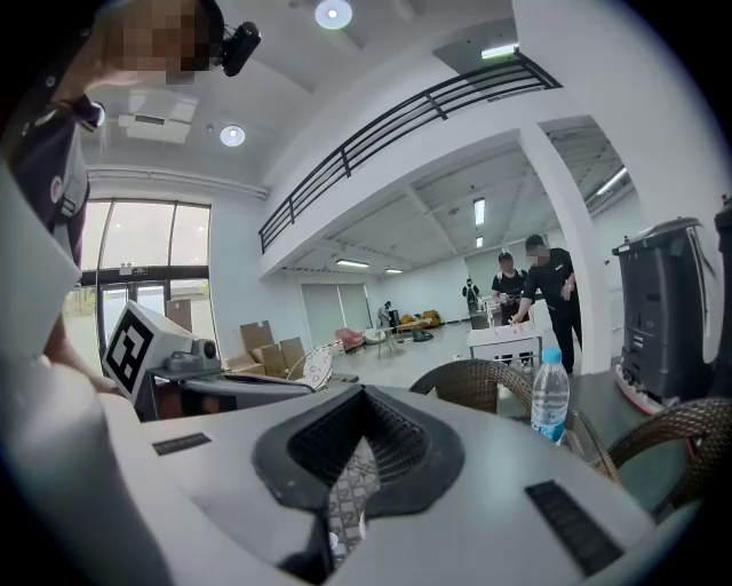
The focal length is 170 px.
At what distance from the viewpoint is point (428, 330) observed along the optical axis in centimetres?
570.1

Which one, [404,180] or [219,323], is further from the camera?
[219,323]

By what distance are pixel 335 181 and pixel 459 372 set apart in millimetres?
2792

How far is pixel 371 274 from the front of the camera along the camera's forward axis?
6832 millimetres

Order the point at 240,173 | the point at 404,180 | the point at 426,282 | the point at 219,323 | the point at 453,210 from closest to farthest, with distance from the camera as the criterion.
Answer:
the point at 404,180
the point at 453,210
the point at 219,323
the point at 240,173
the point at 426,282

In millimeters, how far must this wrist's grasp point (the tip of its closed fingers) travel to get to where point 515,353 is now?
1696

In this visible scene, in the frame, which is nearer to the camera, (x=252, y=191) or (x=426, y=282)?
(x=252, y=191)

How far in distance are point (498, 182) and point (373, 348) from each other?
486.4 cm

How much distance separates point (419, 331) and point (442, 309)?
65.09 inches

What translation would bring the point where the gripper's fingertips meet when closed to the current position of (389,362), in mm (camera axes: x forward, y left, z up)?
(3460, -495, -1307)

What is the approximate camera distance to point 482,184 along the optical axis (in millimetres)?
2127

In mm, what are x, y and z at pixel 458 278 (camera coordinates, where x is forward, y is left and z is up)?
(5467, -3113, 689)

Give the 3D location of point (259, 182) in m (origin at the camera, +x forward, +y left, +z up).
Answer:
(3.717, 2.915, 3.156)

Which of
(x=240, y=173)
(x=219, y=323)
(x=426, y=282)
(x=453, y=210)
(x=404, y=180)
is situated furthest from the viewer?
(x=426, y=282)

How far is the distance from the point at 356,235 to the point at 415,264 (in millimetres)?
3364

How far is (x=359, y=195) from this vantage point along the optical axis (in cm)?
190.9

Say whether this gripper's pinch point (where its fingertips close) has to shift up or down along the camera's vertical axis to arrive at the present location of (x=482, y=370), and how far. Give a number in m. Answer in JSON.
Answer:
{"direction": "down", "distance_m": 0.249}

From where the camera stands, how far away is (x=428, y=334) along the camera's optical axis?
4670 mm

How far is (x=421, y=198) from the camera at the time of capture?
7.533 feet

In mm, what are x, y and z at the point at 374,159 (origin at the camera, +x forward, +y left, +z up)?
(1876, -102, 1798)

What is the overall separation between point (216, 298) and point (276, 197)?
262.0cm

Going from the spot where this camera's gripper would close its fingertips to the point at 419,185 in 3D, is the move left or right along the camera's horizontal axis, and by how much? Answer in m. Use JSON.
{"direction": "right", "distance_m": 0.748}

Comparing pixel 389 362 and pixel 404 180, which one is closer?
pixel 404 180

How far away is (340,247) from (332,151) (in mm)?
1783

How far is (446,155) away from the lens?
1.33 m

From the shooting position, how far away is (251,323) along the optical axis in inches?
131.05

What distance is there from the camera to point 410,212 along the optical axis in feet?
9.06
